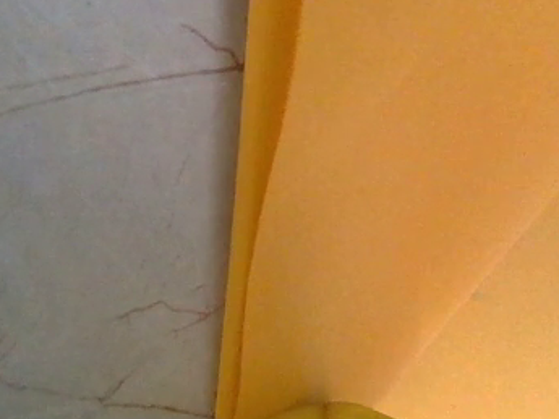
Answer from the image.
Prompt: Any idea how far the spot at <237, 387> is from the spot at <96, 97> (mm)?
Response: approximately 41 millimetres

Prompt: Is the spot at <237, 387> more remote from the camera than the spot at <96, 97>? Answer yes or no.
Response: yes

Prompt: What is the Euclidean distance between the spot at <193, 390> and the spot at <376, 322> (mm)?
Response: approximately 28 millimetres

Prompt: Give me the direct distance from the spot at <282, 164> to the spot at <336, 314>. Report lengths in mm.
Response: approximately 24 millimetres

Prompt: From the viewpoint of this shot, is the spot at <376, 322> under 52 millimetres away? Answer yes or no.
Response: no

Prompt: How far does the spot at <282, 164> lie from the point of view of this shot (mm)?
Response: approximately 74 millimetres

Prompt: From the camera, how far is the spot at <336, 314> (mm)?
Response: approximately 87 millimetres

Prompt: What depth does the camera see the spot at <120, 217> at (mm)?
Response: approximately 67 millimetres

